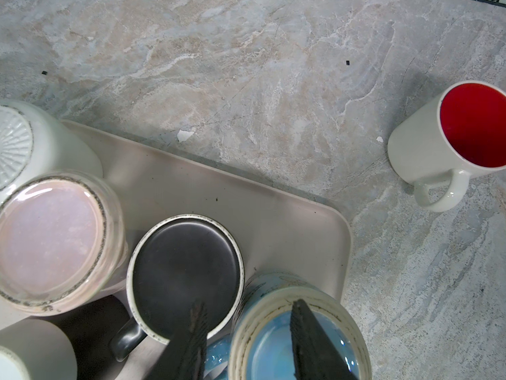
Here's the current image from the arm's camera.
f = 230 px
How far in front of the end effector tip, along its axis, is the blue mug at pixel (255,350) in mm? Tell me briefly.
About 16 millimeters.

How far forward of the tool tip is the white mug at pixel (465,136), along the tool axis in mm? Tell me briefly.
192 millimeters from the fingertips.

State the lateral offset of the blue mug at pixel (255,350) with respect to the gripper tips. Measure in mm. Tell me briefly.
5 millimeters to the right, more or less.

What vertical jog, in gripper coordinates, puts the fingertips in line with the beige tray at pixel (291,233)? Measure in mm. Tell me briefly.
It's 78 millimeters down.

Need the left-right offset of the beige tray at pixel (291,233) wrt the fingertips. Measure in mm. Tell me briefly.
52 millimeters to the right, roughly.

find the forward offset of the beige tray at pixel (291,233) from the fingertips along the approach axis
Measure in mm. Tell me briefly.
That'd be 149 millimeters.

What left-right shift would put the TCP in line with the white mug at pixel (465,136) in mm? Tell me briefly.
Maybe 247 millimeters to the right.

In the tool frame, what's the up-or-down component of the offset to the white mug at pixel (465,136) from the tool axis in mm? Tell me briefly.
17 millimeters up.

